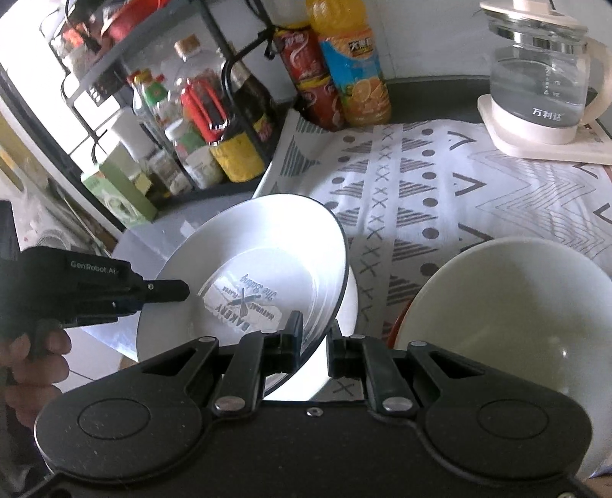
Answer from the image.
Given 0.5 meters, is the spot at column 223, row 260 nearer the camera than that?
yes

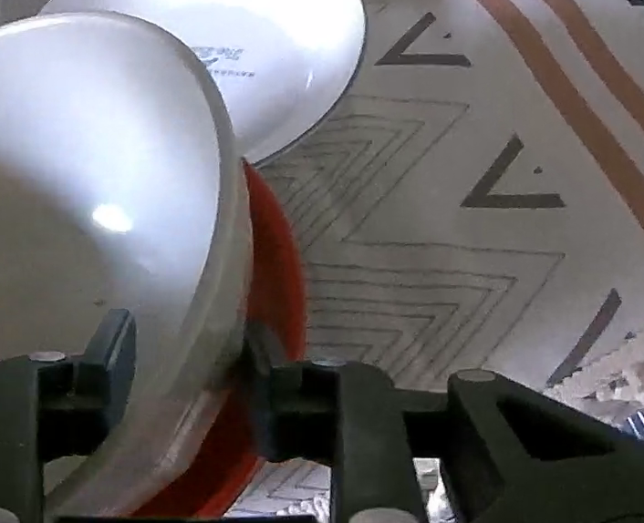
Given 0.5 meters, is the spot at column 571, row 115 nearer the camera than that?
yes

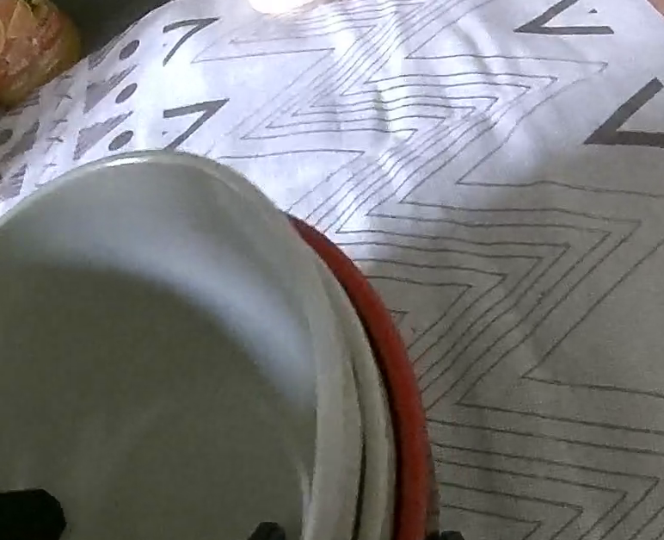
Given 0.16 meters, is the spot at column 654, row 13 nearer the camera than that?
no

